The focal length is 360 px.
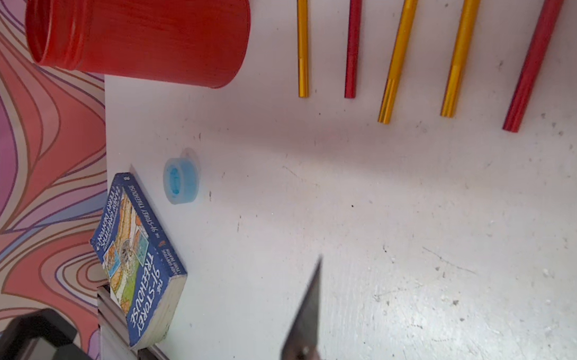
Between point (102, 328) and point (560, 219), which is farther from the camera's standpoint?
point (102, 328)

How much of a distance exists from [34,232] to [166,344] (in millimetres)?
319

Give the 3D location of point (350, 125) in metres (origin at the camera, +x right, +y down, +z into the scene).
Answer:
(0.046, -0.037, 0.259)

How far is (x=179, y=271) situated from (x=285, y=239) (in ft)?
0.630

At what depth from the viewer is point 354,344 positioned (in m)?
0.269

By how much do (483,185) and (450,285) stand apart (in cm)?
6.1

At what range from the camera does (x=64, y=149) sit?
25.28 inches

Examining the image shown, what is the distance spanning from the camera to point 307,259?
0.981ft

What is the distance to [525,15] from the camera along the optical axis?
17.7 centimetres

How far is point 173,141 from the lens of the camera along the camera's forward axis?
454 mm

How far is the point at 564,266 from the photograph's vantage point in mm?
171

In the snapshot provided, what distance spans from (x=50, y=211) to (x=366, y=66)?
625 millimetres

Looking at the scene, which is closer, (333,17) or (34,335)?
(34,335)

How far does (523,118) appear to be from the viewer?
0.180 metres

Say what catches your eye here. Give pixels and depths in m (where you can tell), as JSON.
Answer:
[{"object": "blade", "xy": [306, 304]}, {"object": "blue tape roll", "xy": [179, 179], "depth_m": 0.420}]

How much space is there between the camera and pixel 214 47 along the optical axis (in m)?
0.316

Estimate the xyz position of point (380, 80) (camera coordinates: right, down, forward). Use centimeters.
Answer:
(6.3, -6.3, 23.9)

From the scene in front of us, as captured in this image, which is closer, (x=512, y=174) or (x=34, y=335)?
(x=34, y=335)
